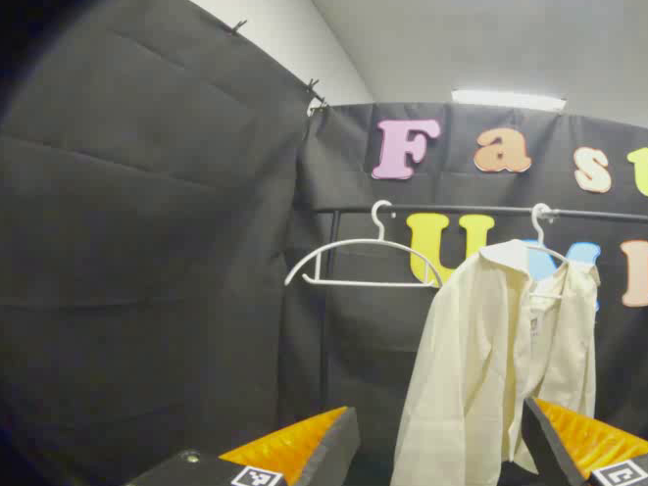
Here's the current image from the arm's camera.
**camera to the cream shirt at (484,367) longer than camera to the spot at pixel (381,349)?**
no

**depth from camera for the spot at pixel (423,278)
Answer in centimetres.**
About 114.5 cm.

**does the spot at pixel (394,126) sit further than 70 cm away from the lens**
yes

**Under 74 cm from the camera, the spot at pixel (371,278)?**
no

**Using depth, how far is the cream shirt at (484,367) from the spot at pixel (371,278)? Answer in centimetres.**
About 78.5 cm.

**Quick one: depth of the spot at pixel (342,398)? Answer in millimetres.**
It's about 1207 mm away.

